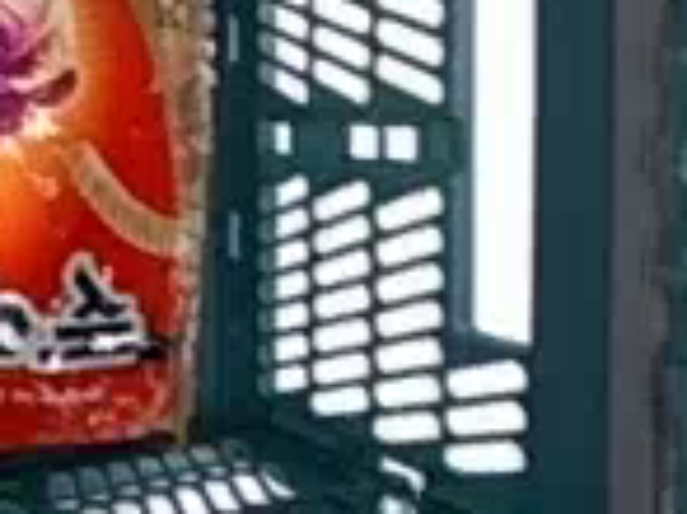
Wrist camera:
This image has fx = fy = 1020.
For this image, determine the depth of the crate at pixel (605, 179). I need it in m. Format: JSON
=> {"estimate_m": 0.206}
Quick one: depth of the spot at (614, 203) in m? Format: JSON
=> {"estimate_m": 0.205}
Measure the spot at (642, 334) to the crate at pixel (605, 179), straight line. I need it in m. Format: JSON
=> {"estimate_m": 0.030}
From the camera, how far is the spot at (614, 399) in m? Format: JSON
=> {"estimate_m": 0.211}
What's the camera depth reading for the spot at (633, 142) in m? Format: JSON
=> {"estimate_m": 0.200}
